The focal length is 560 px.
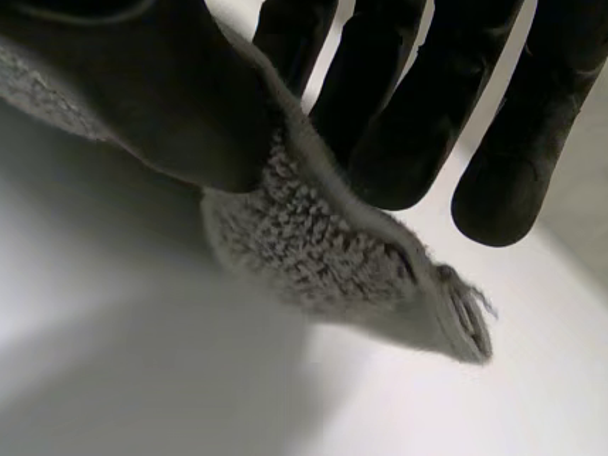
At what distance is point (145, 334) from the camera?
8.23 inches

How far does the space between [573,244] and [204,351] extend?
21.97 inches

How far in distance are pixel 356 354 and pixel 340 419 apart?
0.138 ft

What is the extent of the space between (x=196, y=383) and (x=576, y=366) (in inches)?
13.61

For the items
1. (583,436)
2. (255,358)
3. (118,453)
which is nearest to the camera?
(118,453)

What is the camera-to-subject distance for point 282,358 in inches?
9.62

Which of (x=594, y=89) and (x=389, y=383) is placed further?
(x=594, y=89)

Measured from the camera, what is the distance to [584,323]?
51.6 cm

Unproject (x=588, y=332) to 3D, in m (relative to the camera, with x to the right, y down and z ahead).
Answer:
(0.266, 0.097, 0.510)

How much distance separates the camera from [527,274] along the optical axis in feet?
1.689

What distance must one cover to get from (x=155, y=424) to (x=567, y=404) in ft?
1.019

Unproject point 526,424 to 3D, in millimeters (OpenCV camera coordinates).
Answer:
(136, 120, 332)

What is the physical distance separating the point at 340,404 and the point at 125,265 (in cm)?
11.2

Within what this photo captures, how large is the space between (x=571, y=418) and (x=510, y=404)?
72 millimetres

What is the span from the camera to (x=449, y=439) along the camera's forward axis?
27.8 centimetres

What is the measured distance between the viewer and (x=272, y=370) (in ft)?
0.777

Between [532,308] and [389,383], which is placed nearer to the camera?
[389,383]

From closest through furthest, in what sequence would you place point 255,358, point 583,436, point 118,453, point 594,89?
point 118,453, point 255,358, point 583,436, point 594,89

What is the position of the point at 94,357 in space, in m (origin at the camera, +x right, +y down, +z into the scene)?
(-0.072, 0.045, 0.191)

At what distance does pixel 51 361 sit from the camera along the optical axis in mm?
181

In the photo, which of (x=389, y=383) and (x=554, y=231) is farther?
(x=554, y=231)

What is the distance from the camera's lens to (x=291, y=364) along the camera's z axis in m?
0.246

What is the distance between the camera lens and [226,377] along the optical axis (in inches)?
8.67
